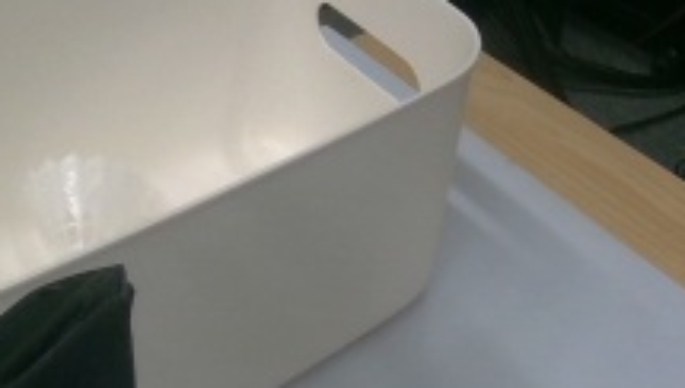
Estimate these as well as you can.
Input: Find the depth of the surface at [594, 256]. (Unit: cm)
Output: 38.2 cm
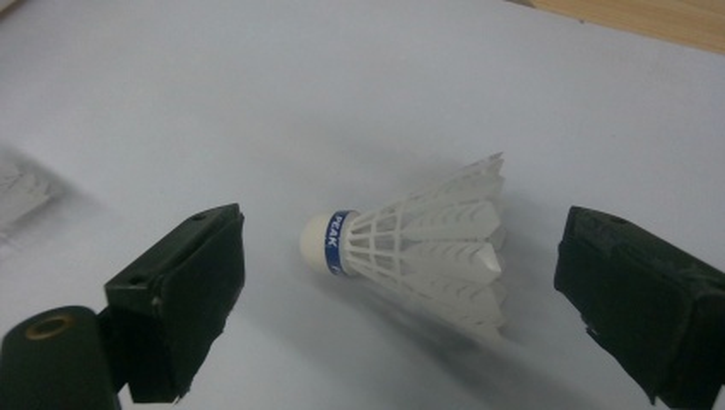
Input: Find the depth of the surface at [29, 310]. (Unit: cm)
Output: 16.5 cm
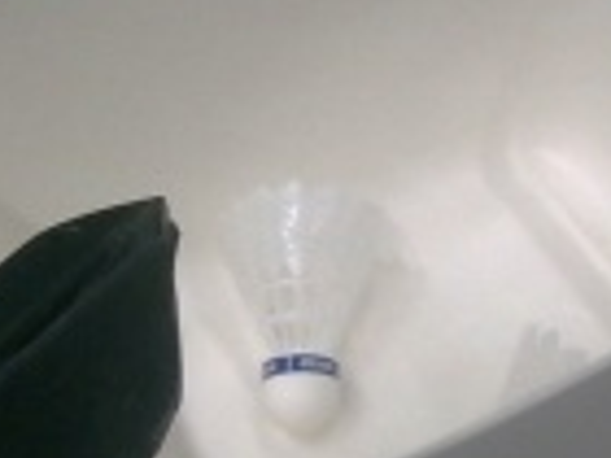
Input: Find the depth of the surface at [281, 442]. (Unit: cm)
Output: 34.2 cm
